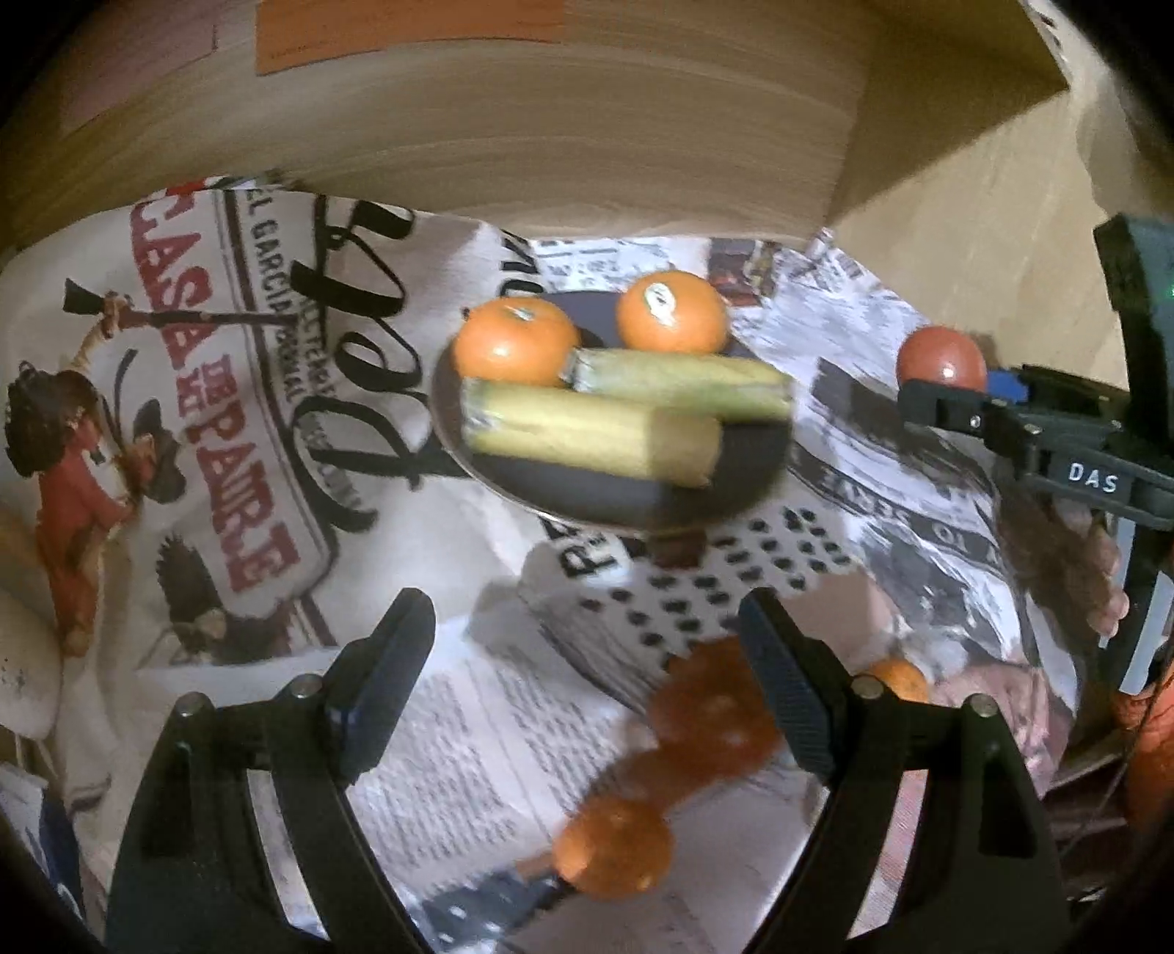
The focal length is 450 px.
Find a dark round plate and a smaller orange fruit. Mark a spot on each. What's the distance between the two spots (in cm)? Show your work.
Dark round plate: pixel (569, 494), depth ~ 19.1 cm
Smaller orange fruit: pixel (511, 339), depth ~ 20.0 cm
Difference across the image ~ 7.6 cm
Depth difference = 20.0 - 19.1 = 0.9 cm
Straight-line distance = sqrt(difference across the image**2 + depth difference**2) = sqrt(7.6**2 + 0.9**2) = 7.7 cm
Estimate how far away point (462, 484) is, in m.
0.202
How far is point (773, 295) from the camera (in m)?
0.384
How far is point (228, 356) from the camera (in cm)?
16.9
